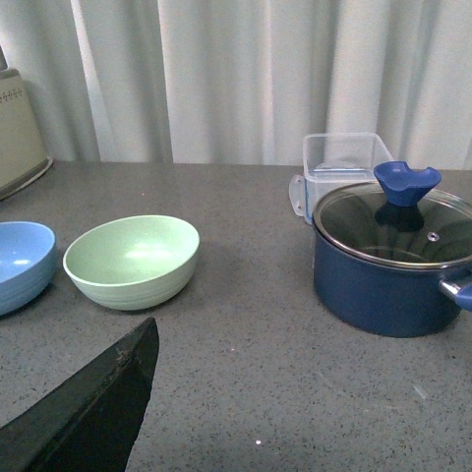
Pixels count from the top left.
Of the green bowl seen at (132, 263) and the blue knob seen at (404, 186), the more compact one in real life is the blue knob.
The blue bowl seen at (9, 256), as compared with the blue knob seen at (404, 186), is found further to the left in the image.
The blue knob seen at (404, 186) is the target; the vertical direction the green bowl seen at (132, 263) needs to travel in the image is up.
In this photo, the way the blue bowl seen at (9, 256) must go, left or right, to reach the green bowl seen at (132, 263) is right.
